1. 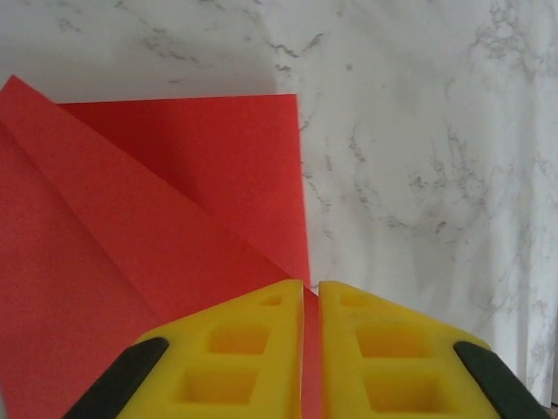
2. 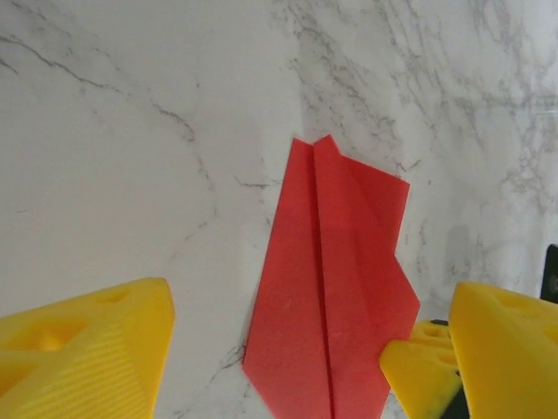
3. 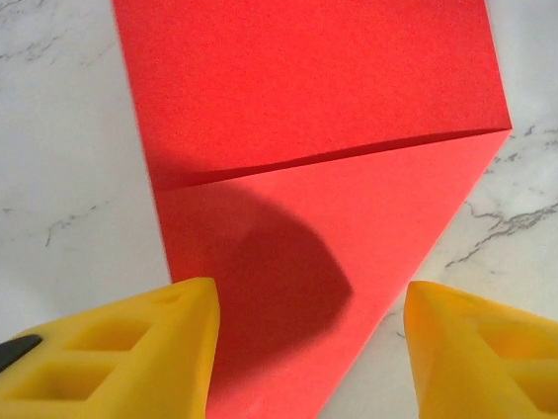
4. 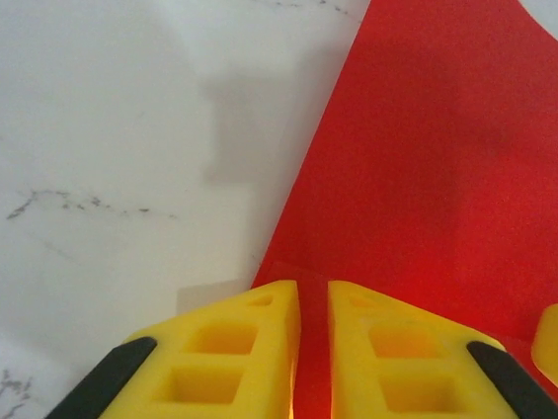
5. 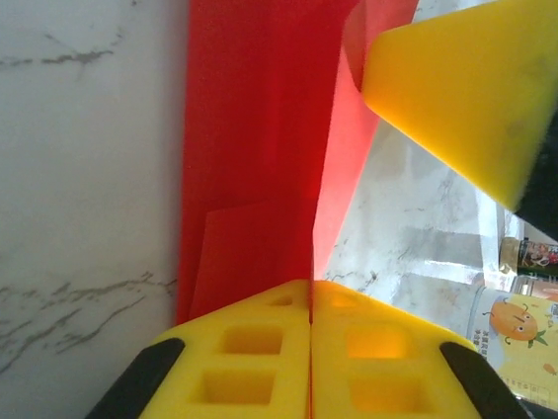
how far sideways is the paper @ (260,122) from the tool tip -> Left 1.2 cm
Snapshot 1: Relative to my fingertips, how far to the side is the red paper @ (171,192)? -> Left 3.7 cm
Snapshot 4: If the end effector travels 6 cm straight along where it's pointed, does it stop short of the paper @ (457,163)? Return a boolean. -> False
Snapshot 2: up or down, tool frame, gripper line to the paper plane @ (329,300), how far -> Down 7.2 cm
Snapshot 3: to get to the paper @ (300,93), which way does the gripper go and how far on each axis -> Left 0.4 cm / up 3.8 cm / forward 4.6 cm
